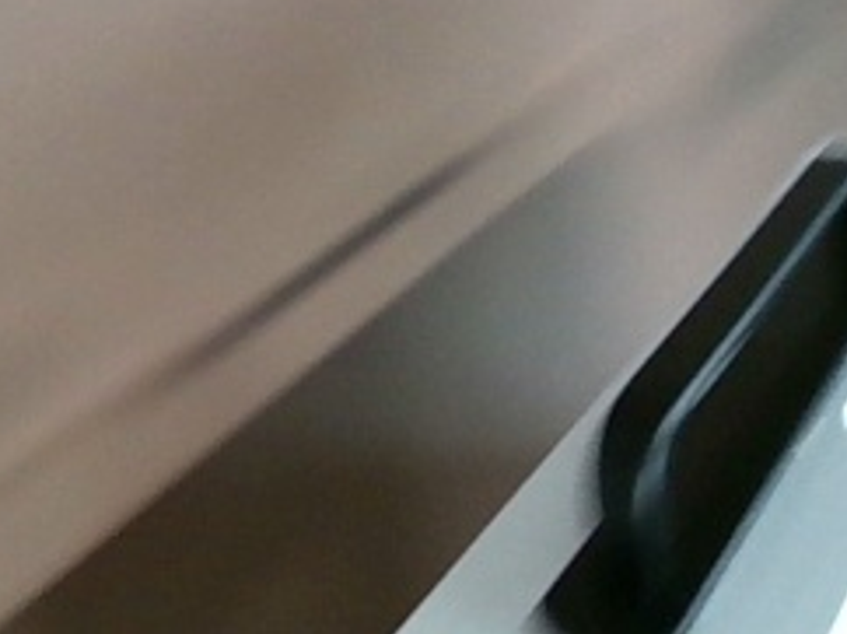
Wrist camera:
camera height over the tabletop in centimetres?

24.9 centimetres.

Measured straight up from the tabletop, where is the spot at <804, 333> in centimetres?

14.8 centimetres.

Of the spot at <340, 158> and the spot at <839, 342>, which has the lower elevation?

The spot at <340, 158>.

